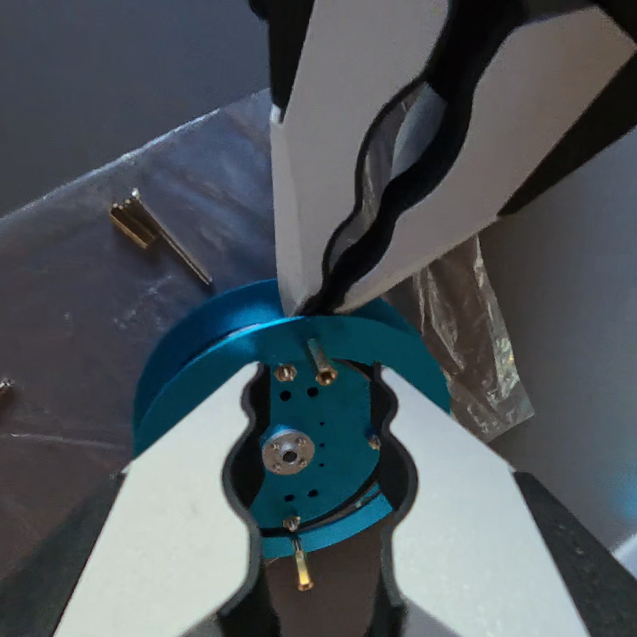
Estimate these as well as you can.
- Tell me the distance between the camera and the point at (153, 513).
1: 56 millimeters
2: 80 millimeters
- 2
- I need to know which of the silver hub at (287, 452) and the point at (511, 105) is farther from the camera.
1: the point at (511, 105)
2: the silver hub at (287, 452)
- 2
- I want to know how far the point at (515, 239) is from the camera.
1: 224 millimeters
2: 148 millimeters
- 1
